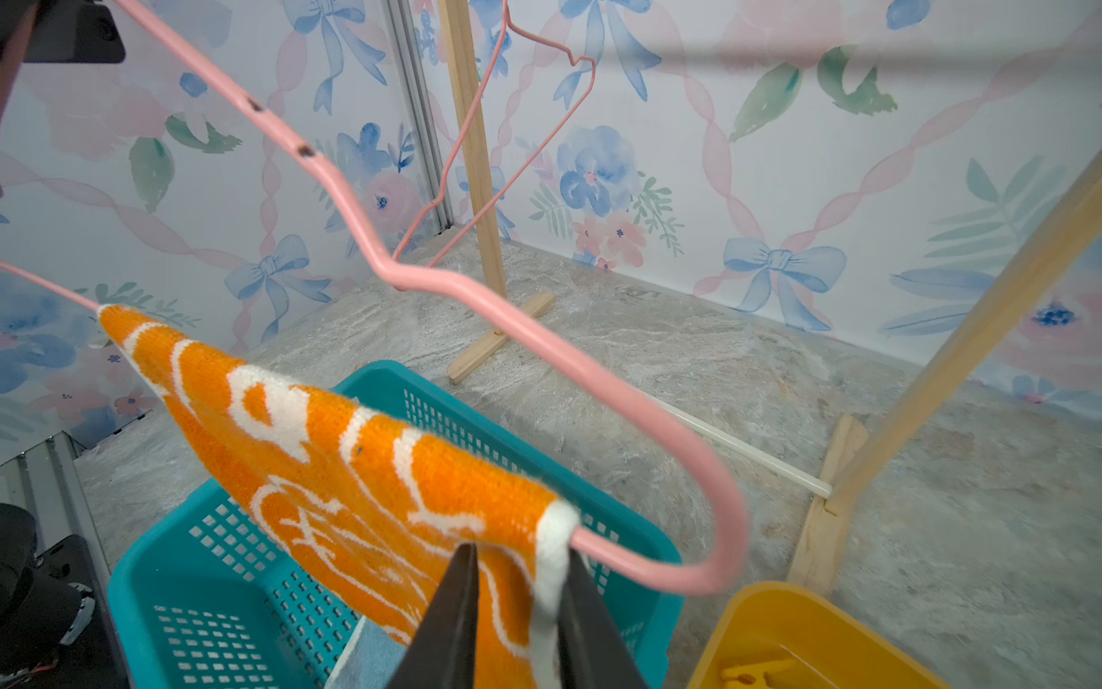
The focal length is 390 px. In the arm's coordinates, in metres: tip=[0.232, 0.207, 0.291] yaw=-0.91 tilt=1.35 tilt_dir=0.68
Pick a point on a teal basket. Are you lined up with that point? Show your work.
Teal basket: pixel (224, 615)
Spot straight below the gripper: (529, 564)
Error right in the picture ≈ -0.282 m
Error up in the picture ≈ 0.074 m (measured parallel to the ground, though from here the point appears below the landing spot)
Picture right, in the arm's axes = (cos(yaw), sin(yaw)) = (cos(-0.91), sin(-0.91)) = (0.614, -0.790)
Picture up, in the arm's axes = (-sin(yaw), cos(yaw)) = (0.790, 0.614)
Move = error right · picture right + error up · picture up = -0.282 · (0.614, -0.790) + 0.074 · (0.790, 0.614) = (-0.115, 0.268) m
Target = tip + move = (0.232, 0.207) + (-0.115, 0.268) = (0.117, 0.475) m
Distance to move = √((-0.115)² + 0.268²) = 0.292 m
Lined up (within 0.02 m)? 0.292 ≥ 0.02, so no
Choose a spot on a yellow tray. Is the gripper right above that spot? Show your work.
Yellow tray: pixel (786, 642)
Spot straight below the gripper: (529, 564)
Error right in the picture ≈ 0.177 m
Error up in the picture ≈ 0.054 m (measured parallel to the ground, though from here the point appears below the landing spot)
Picture right, in the arm's axes = (cos(yaw), sin(yaw)) = (cos(-0.91), sin(-0.91)) = (0.614, -0.790)
Picture up, in the arm's axes = (-sin(yaw), cos(yaw)) = (0.790, 0.614)
Move = error right · picture right + error up · picture up = 0.177 · (0.614, -0.790) + 0.054 · (0.790, 0.614) = (0.151, -0.107) m
Target = tip + move = (0.232, 0.207) + (0.151, -0.107) = (0.383, 0.100) m
Distance to move = √(0.151² + (-0.107)²) = 0.185 m
Lined up (within 0.02 m)? 0.185 ≥ 0.02, so no
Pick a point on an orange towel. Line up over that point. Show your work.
Orange towel: pixel (293, 448)
Spot straight below the gripper: (529, 564)
Error right in the picture ≈ -0.084 m
Error up in the picture ≈ 0.041 m
Picture right, in the arm's axes = (cos(yaw), sin(yaw)) = (cos(-0.91), sin(-0.91)) = (0.614, -0.790)
Picture up, in the arm's axes = (-sin(yaw), cos(yaw)) = (0.790, 0.614)
Move = error right · picture right + error up · picture up = -0.084 · (0.614, -0.790) + 0.041 · (0.790, 0.614) = (-0.019, 0.092) m
Target = tip + move = (0.232, 0.207) + (-0.019, 0.092) = (0.213, 0.299) m
Distance to move = √((-0.019)² + 0.092²) = 0.094 m
Lined up already (within 0.02 m)? 0.094 ≥ 0.02, so no
